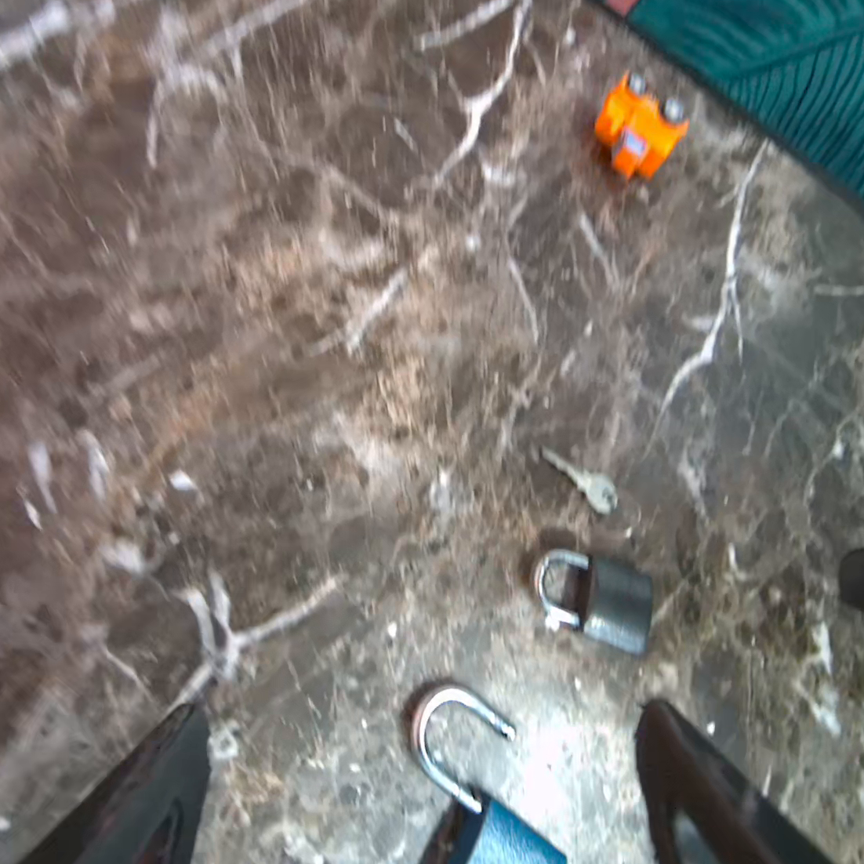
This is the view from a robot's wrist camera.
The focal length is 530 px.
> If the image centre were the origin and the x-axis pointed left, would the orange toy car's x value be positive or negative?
Negative.
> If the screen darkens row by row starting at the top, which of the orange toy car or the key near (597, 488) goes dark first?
The orange toy car.
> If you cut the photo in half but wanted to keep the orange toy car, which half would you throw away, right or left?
Left.
